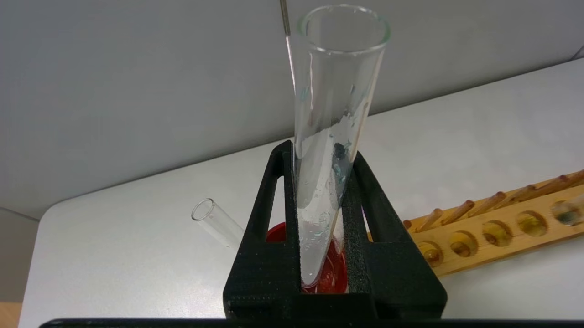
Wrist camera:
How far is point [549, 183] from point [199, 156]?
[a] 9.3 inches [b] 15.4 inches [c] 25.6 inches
[b] 15.4 inches

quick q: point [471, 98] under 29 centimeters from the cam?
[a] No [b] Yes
[a] No

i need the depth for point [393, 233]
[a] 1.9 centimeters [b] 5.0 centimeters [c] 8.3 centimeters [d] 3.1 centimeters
[c] 8.3 centimeters

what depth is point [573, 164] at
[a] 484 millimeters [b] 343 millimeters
[b] 343 millimeters

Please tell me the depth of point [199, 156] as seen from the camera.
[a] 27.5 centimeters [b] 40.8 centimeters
[b] 40.8 centimeters

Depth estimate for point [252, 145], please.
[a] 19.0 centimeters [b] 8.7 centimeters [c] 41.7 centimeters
[c] 41.7 centimeters

